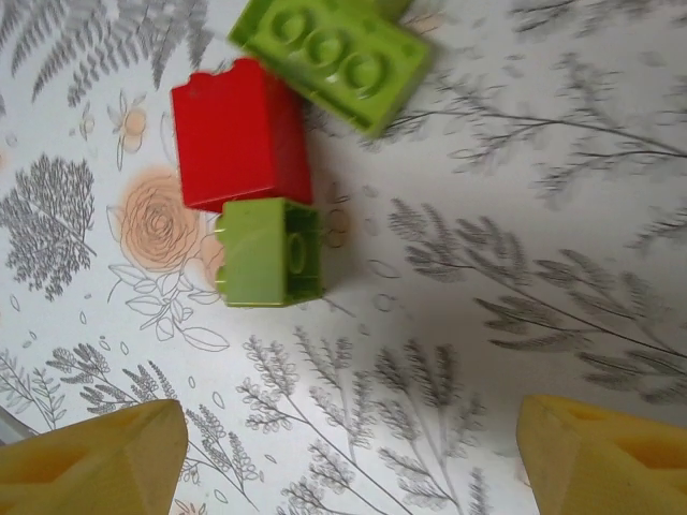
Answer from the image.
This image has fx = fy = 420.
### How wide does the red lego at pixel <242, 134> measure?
around 42 millimetres

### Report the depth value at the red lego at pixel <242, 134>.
around 122 millimetres

